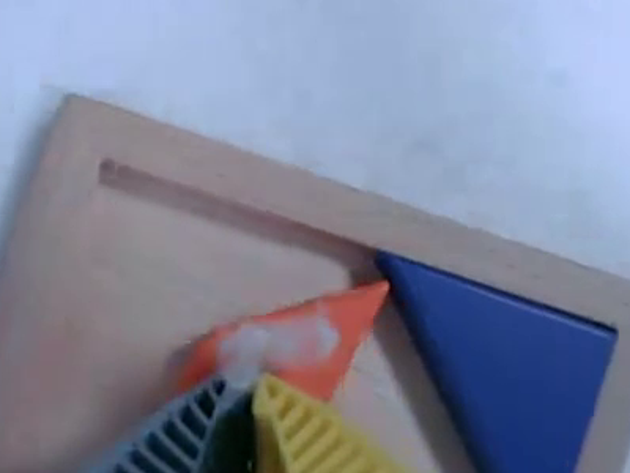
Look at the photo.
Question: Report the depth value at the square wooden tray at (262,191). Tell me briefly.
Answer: Close to 133 mm.

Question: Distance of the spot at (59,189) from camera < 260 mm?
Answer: Yes.

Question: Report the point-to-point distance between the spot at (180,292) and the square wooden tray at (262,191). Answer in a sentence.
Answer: My estimate is 24 mm.

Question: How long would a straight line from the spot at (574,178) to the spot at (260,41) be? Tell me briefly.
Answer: Close to 67 mm.

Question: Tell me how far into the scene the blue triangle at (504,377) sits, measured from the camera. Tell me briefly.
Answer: 134 mm from the camera.

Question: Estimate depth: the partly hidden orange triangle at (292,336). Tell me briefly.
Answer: Estimated at 126 mm.

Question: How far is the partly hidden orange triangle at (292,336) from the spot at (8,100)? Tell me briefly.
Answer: Around 66 mm, point to point.

